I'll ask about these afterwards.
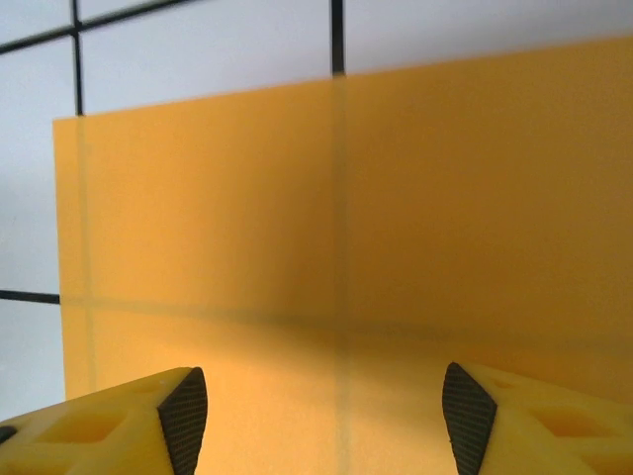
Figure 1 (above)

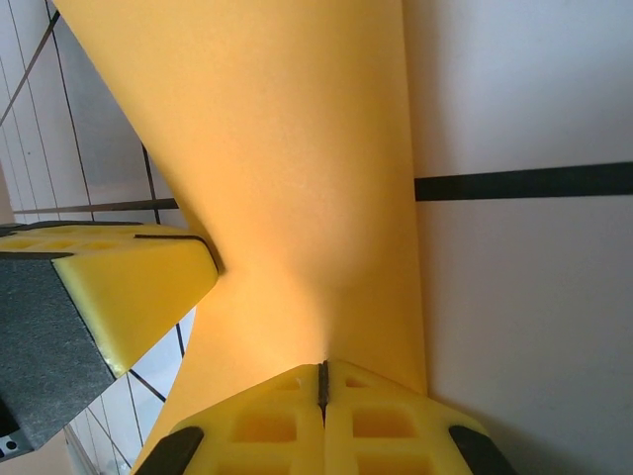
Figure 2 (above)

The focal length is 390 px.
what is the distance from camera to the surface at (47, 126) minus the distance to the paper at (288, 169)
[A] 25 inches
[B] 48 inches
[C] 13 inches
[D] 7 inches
D
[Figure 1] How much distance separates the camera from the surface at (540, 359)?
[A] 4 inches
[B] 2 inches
A
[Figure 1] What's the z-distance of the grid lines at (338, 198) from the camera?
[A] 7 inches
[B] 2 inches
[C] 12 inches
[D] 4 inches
D
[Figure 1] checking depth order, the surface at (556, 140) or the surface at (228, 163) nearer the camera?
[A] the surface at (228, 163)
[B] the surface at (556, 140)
B
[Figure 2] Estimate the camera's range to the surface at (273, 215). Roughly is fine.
4 inches
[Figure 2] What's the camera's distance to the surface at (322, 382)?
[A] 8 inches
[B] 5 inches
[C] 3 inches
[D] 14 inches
C
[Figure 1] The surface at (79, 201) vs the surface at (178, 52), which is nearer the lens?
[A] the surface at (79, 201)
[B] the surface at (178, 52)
B
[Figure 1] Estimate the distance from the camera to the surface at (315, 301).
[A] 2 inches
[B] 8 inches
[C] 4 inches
C
